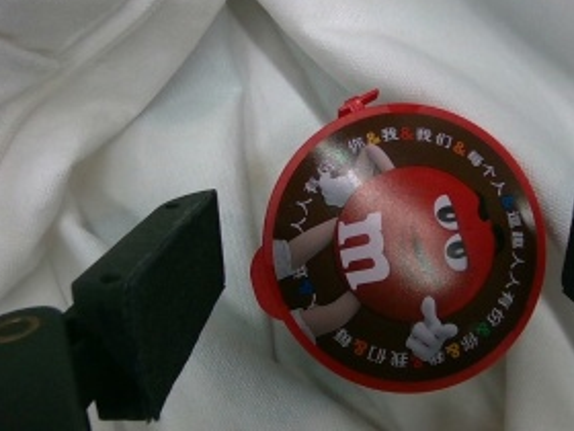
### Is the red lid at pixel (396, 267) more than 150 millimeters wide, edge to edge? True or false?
false

